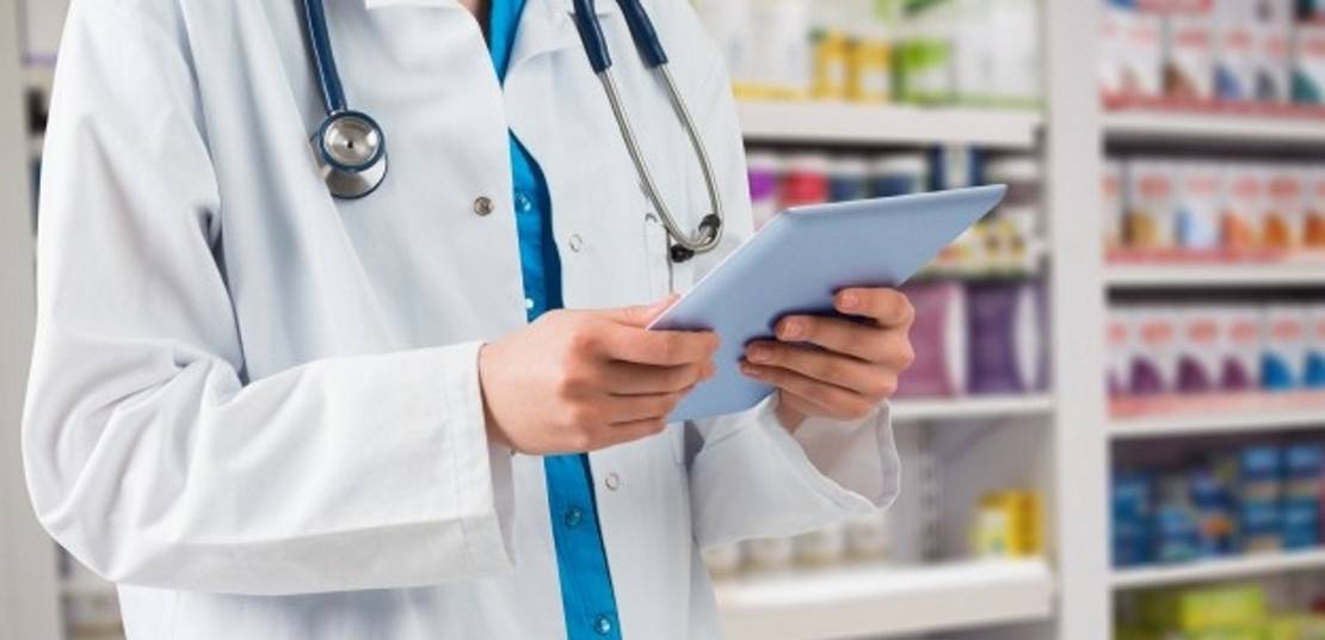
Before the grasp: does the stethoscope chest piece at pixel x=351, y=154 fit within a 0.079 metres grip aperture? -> yes
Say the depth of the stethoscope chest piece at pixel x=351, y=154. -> The depth is 1.064 metres.
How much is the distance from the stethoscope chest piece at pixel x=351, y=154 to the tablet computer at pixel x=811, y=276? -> roughly 0.258 metres
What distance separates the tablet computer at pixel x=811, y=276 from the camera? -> Around 1.020 metres.
